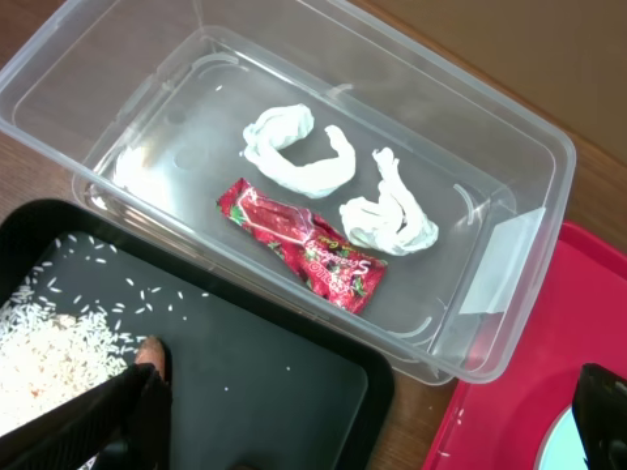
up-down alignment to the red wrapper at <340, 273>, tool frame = Down: 3.7 inches.
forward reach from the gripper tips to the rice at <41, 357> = 5.6 inches.
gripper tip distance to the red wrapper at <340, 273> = 9.0 inches.
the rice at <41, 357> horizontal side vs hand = Left.
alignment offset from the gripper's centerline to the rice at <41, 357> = Left: 8.5 inches, then down: 4.7 inches.
